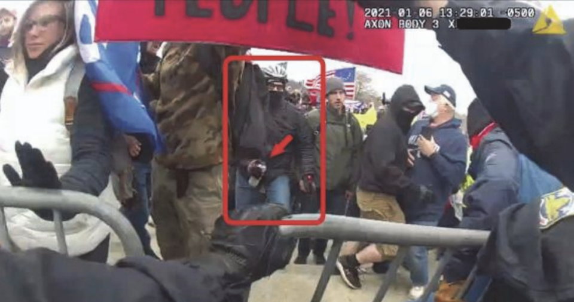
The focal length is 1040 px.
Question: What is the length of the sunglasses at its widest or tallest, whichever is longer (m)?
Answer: 0.13 metres

